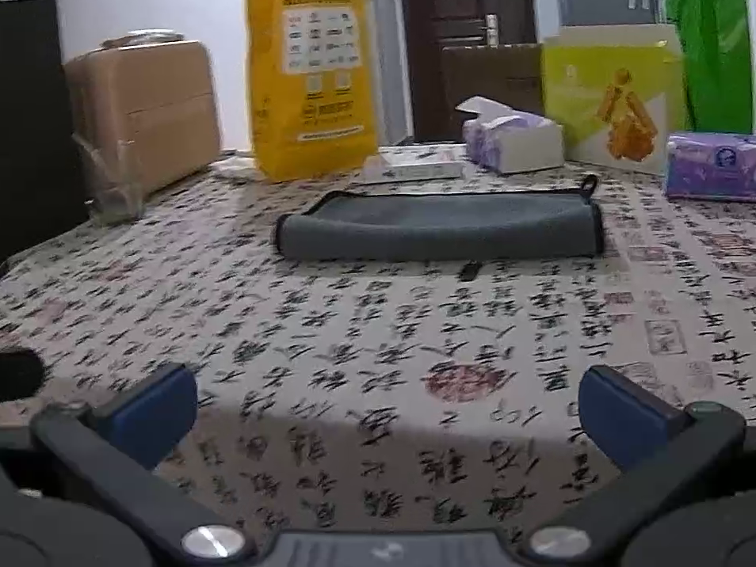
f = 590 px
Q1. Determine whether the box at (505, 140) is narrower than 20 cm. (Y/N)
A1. Y.

